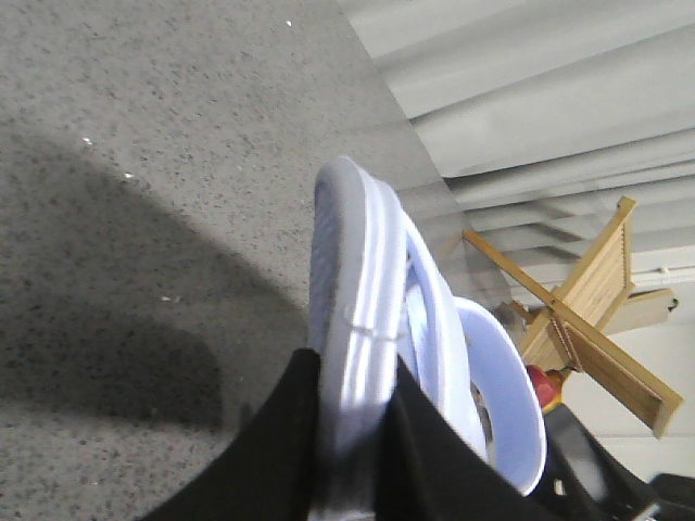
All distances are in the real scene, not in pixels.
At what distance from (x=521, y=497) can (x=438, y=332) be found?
0.260ft

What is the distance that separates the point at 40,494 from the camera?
19.6 cm

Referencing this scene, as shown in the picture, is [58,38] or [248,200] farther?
[248,200]

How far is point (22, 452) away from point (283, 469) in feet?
0.554

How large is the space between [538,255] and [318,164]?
903 mm

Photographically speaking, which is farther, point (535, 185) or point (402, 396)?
point (535, 185)

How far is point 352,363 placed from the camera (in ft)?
0.303

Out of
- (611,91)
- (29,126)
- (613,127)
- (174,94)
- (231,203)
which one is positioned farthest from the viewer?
(613,127)

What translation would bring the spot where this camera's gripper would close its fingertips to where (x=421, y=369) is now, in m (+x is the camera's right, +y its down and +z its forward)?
(0.020, 0.003, 0.030)

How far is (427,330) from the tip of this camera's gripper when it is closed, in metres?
0.040

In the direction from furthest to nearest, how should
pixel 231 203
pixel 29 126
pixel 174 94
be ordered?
pixel 231 203
pixel 174 94
pixel 29 126

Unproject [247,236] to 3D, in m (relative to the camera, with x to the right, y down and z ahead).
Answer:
(-0.064, -0.002, 0.340)

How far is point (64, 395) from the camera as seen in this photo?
0.211 meters

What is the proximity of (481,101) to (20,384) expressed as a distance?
667mm

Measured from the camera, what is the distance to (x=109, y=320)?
235 millimetres

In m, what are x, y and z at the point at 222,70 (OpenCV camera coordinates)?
(-0.080, -0.107, 0.342)

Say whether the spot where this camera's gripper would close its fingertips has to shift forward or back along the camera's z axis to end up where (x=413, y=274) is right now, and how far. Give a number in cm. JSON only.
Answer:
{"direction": "forward", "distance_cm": 3.3}

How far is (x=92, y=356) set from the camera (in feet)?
0.738

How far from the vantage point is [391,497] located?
3.42 inches

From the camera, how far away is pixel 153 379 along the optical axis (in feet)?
0.828

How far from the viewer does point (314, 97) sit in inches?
18.32

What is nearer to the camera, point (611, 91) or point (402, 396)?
point (402, 396)

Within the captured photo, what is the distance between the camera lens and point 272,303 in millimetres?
354

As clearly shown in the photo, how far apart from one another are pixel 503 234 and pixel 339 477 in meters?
1.096

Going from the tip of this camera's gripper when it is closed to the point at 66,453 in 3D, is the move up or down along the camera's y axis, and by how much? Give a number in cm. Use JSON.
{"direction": "down", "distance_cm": 5.0}

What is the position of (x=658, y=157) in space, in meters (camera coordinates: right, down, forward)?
(0.481, -0.125, 0.838)

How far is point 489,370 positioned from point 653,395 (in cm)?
72.4
